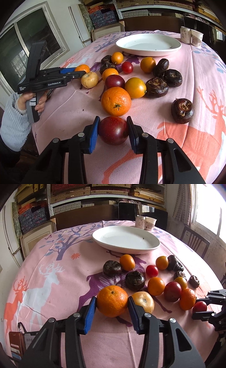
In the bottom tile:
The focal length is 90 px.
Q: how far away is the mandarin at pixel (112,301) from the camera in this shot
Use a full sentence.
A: Along the camera's viewing axis, the mandarin at pixel (112,301) is 10.6 centimeters out.
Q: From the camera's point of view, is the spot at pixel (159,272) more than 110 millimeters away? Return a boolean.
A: true
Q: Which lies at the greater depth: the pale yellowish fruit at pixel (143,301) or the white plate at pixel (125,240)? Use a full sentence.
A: Of the pale yellowish fruit at pixel (143,301) and the white plate at pixel (125,240), the more remote from the camera is the white plate.
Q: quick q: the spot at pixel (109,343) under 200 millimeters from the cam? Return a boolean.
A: true
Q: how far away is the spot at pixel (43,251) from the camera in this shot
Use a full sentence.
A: The distance between the lens and the spot at pixel (43,251) is 28.8 centimeters.
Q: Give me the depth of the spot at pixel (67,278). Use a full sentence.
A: The spot at pixel (67,278) sits 18.9 centimeters from the camera.
